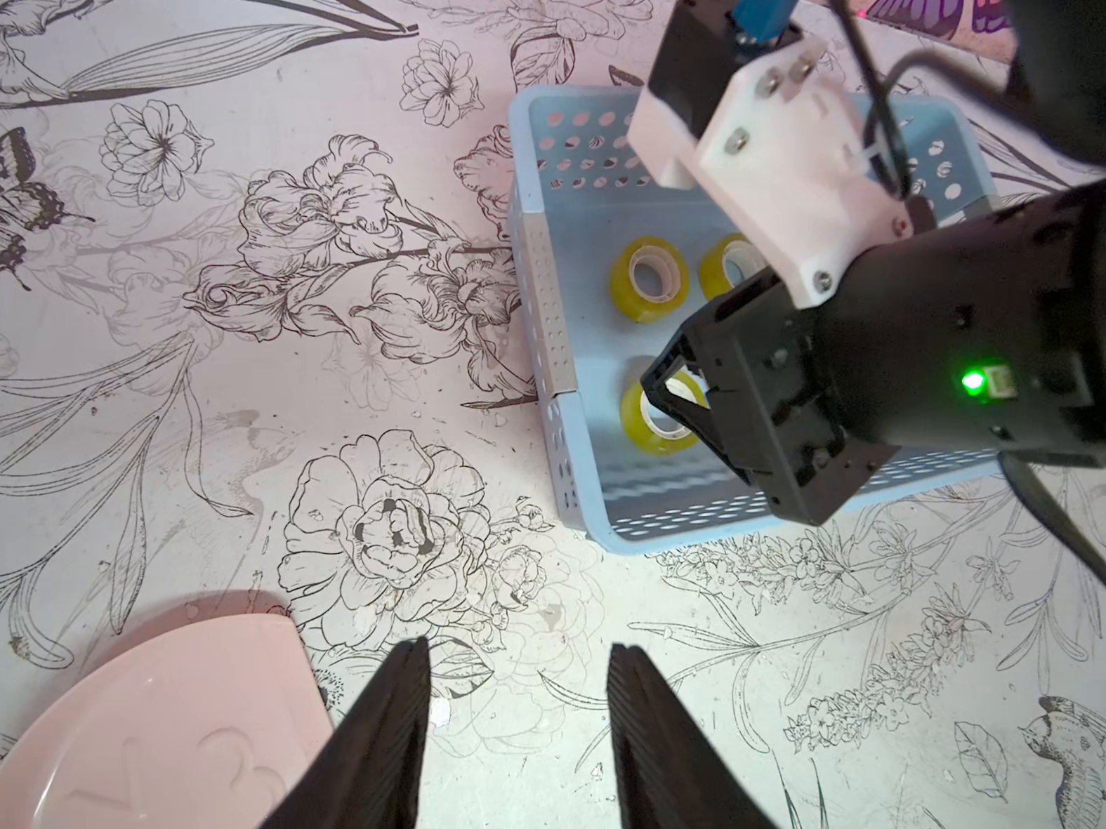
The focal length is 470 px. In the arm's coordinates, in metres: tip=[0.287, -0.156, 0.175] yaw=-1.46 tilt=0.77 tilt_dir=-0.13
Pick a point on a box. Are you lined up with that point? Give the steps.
Box: pixel (557, 340)
Going straight down, the gripper lands at: (450, 592)
Error right in the image ≈ 0.033 m
Error up in the image ≈ 0.102 m
Image right, in the arm's axes = (cos(yaw), sin(yaw)) = (cos(-1.46), sin(-1.46)) = (0.111, -0.994)
Image up, in the arm's axes = (-sin(yaw), cos(yaw)) = (0.994, 0.111)
Move = error right × image right + error up × image up = 0.033 × (0.111, -0.994) + 0.102 × (0.994, 0.111) = (0.105, -0.021) m
Goal = tip + move = (0.287, -0.156) + (0.105, -0.021) = (0.392, -0.177) m
Distance to move = √(0.105² + (-0.021)²) = 0.107 m
Lined up (within 0.02 m)? 0.107 ≥ 0.02, so no
